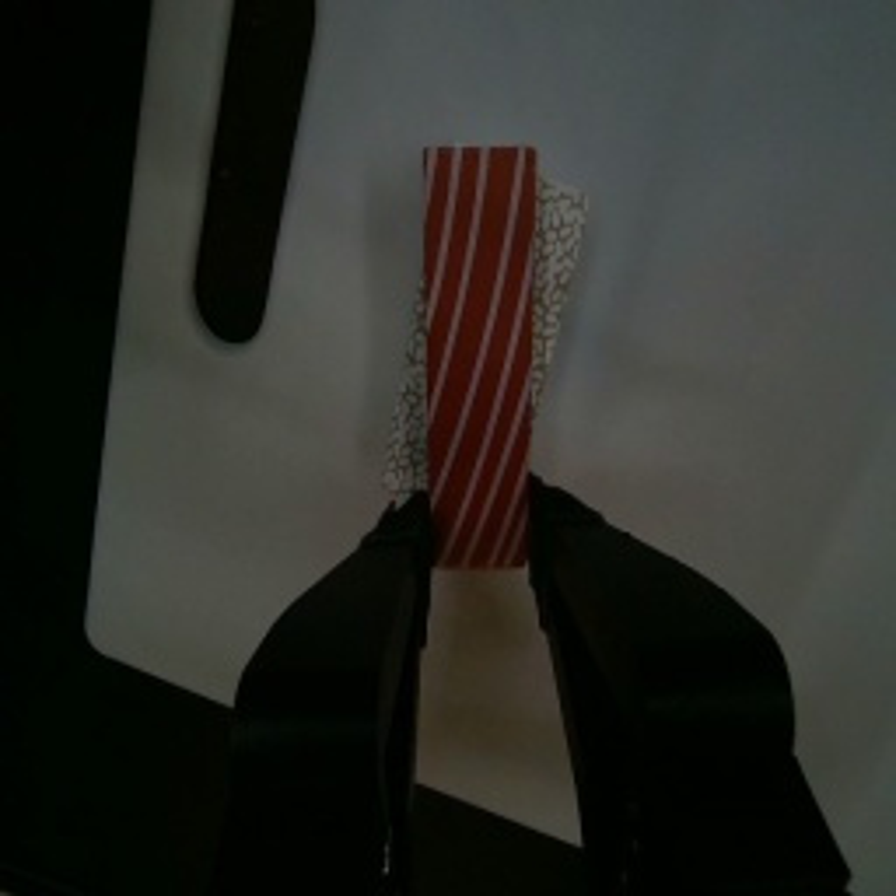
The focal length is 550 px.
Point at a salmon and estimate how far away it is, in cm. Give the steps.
Pixel: (477, 334)
Edges: (428, 357), (530, 357)
Size in pixels = 530 - 428 = 102 px
Physical size ≈ 2.4 cm
Distance from the camera = focal length * physical size / size in pixels = 550 * 2.4 / 102 = 12.9 cm
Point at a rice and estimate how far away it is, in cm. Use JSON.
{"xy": [551, 299], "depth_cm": 14.3}
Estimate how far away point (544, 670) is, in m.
0.19
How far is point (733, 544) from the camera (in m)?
0.17
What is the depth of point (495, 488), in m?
0.14
